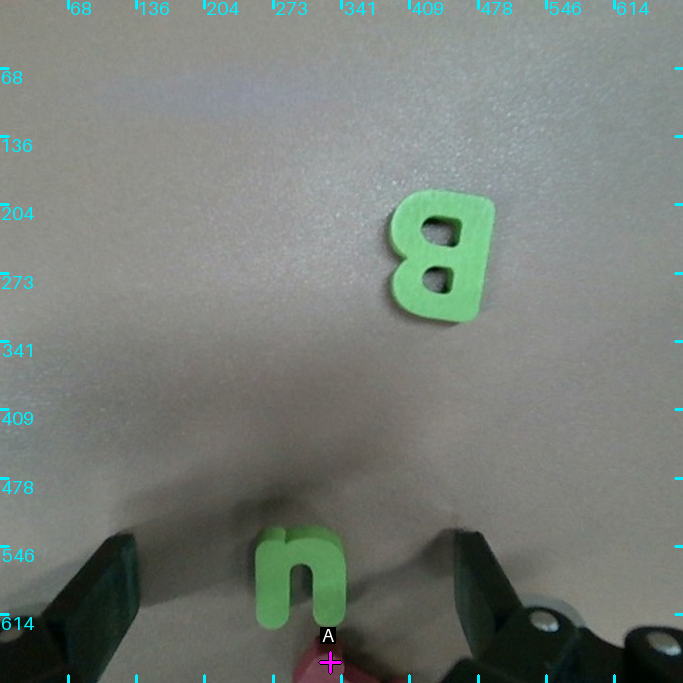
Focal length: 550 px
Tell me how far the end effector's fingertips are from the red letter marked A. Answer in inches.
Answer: Around 1.3 inches.
